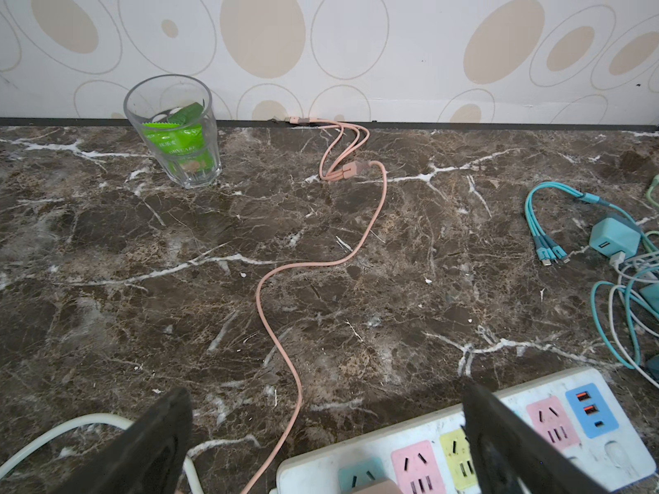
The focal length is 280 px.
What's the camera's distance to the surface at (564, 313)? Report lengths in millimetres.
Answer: Roughly 315 mm from the viewpoint.
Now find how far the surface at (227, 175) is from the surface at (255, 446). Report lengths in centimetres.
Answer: About 28 cm.
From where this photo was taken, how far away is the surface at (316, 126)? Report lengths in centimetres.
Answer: Approximately 43 cm.
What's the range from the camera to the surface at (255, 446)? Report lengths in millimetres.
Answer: Estimated at 229 mm.
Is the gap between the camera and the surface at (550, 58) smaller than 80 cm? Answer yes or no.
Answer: Yes.
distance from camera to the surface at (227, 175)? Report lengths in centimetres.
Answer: The camera is 36 cm from the surface at (227, 175).
